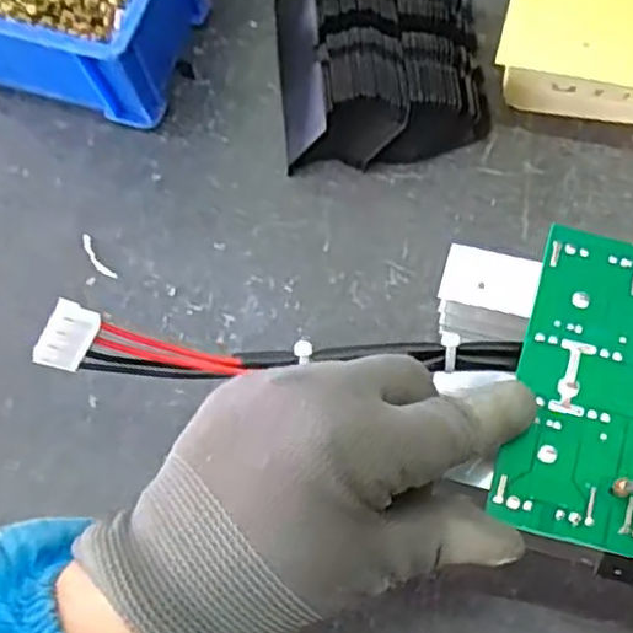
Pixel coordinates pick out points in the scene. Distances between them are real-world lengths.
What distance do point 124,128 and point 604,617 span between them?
14.75 inches

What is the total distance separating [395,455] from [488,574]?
0.145m

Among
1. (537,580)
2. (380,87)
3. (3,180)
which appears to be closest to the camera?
(537,580)

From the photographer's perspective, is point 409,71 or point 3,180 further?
point 3,180

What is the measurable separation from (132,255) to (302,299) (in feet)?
0.312

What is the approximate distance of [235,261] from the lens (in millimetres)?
443

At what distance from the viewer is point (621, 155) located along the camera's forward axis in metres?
0.436

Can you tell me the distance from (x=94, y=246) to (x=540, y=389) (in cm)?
27.0

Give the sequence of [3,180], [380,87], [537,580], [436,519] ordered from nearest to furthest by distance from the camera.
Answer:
[436,519] < [537,580] < [380,87] < [3,180]

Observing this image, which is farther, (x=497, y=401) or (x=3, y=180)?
(x=3, y=180)

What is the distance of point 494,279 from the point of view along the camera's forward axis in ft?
1.054

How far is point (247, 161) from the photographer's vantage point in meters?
0.471

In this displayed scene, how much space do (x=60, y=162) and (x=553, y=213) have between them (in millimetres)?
273

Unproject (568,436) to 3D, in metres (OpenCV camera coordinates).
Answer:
(0.094, 0.044, 0.270)

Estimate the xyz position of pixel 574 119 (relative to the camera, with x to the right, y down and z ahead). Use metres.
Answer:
(0.151, -0.110, 0.452)

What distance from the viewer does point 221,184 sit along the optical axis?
0.467 meters

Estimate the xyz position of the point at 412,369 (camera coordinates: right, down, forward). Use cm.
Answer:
(3.5, 1.9, 26.9)

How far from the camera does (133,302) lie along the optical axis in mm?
438

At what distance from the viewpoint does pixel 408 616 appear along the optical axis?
0.332m

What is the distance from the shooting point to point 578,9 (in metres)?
0.426

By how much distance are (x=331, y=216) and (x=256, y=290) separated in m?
0.059

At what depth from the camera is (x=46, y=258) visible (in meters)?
0.452
